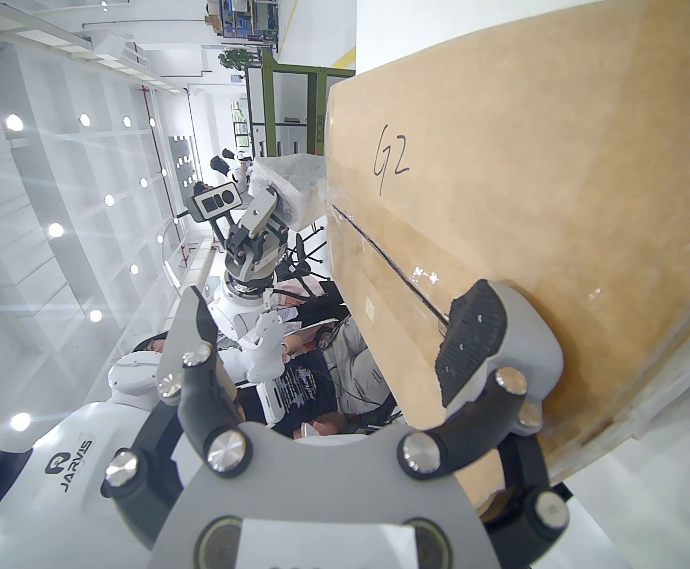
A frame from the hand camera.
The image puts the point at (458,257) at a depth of 0.11 metres.
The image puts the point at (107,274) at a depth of 4.35 metres.
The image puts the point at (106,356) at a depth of 4.15 metres.
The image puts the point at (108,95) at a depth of 4.62 metres.
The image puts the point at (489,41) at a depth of 0.08 metres.
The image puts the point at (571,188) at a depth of 0.06 metres.
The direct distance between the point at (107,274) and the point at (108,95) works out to 3.49 metres.
